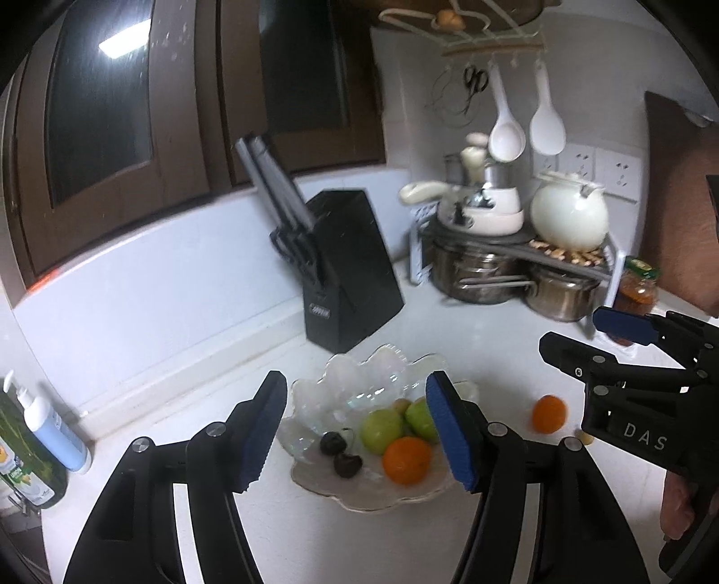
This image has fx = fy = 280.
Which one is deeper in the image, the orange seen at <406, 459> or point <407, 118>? Looks like point <407, 118>.
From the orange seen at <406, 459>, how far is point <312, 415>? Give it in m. 0.116m
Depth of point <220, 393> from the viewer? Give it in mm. About 365mm from the camera.
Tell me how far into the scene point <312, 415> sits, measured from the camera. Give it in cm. Estimated at 28.1cm.
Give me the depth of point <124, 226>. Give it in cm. Maybe 27.3cm.
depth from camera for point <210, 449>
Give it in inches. Around 2.5in.
